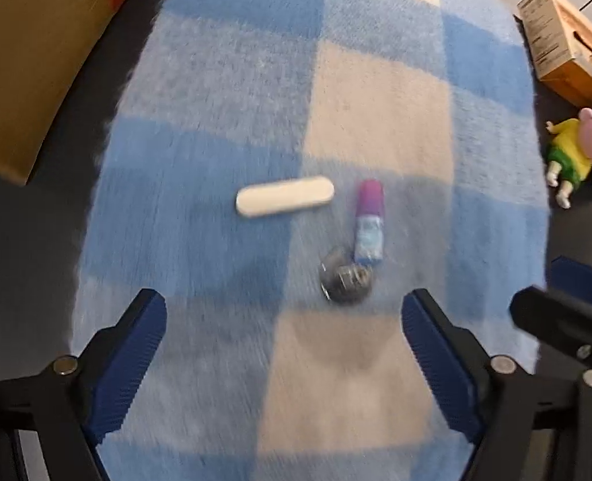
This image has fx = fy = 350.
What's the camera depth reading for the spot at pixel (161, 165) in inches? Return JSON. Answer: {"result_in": 8}
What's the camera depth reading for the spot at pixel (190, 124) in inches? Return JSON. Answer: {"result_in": 8}
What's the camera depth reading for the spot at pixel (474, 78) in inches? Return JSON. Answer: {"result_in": 11}
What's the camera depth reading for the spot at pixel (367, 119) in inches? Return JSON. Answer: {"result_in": 10}
